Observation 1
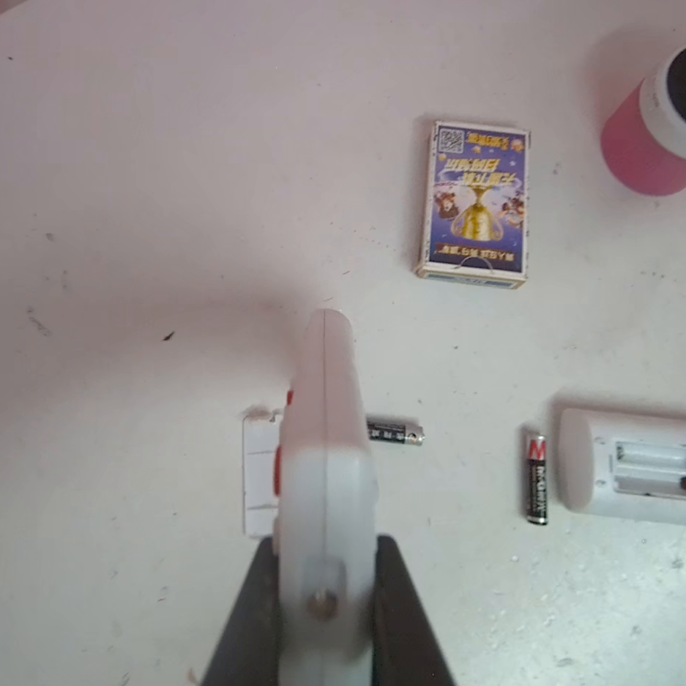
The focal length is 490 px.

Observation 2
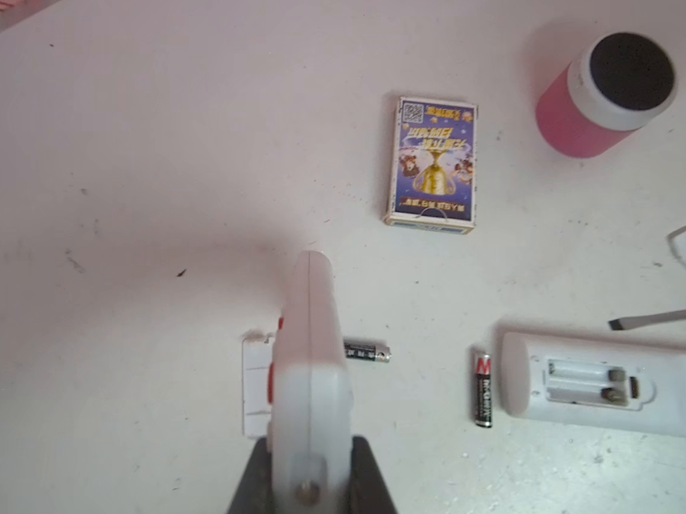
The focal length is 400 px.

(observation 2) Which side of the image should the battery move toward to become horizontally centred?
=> Left
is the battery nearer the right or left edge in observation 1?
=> Right
